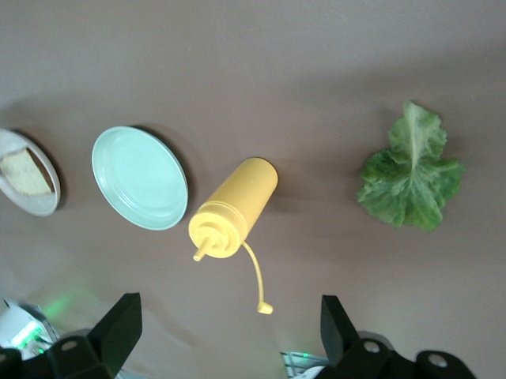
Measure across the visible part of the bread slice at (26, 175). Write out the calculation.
Physical size ≈ 10.1 cm
Edge pixels: (12, 153), (39, 195)
Size in pixels = √((39 − 12)² + (195 − 153)²) = 50 px
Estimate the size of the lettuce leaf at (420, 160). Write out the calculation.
Physical size ≈ 14.0 cm
Edge pixels: (387, 222), (439, 127)
Size in pixels = √((439 − 387)² + (222 − 127)²) = 108 px
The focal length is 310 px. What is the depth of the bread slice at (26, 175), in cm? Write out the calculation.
Depth = focal length × physical size ÷ size in pixels = 310 × 10.1 ÷ 50 = 62.6 cm
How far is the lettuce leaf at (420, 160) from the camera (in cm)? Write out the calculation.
Depth = focal length × physical size ÷ size in pixels = 310 × 14.0 ÷ 108 = 40.2 cm
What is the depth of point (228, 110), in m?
0.442
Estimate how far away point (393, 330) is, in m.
0.519
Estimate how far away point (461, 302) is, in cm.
45.1
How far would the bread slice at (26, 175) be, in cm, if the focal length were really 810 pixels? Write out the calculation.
Depth = focal length × physical size ÷ size in pixels = 810 × 10.1 ÷ 50 = 163.6 cm
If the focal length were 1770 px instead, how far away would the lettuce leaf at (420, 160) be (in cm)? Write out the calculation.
Depth = focal length × physical size ÷ size in pixels = 1770 × 14.0 ÷ 108 = 229.4 cm
